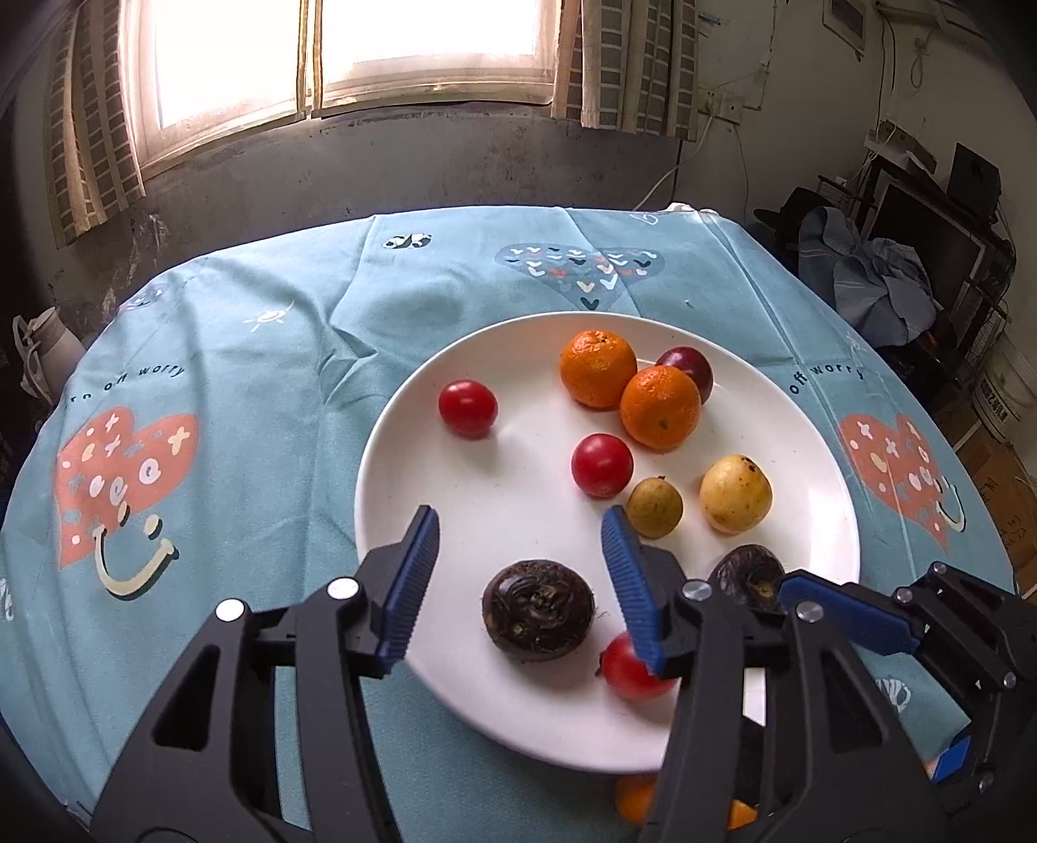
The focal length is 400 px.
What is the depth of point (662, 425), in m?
0.20
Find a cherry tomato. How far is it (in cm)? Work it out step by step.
Pixel: (468, 409)
Opposite edges: (438, 409), (498, 409)
Span in the image = 498 − 438 = 60 px
Actual span ≈ 3.1 cm
Depth = focal length × actual span ÷ span in the image = 400 × 3.1 ÷ 60 = 20.7 cm
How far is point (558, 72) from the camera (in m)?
0.59
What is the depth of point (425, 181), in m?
0.81
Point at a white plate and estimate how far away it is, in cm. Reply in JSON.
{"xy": [824, 454], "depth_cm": 18.5}
